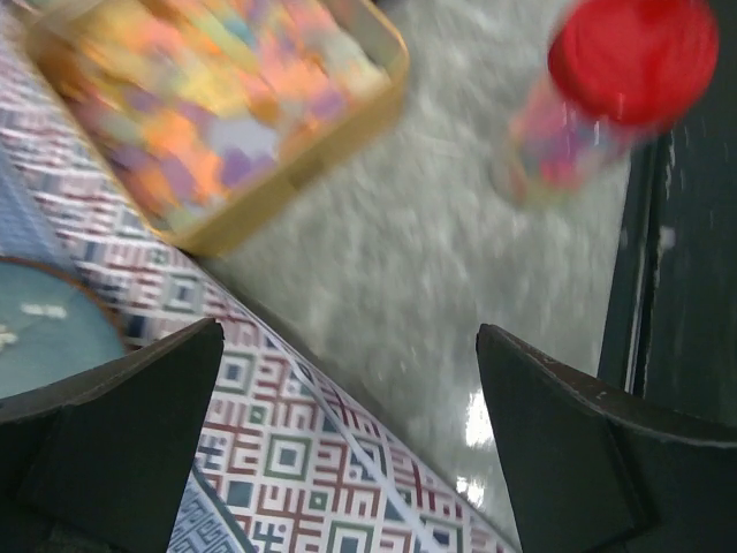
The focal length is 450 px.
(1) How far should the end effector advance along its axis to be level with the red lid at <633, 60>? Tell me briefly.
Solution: Roughly 9.5 cm.
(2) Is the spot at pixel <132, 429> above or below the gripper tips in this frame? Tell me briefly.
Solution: The spot at pixel <132, 429> appears below the gripper tips in the frame.
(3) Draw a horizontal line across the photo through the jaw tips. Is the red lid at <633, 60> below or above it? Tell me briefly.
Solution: The red lid at <633, 60> appears above the jaw tips in the photo.
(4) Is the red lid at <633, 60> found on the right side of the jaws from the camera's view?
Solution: yes
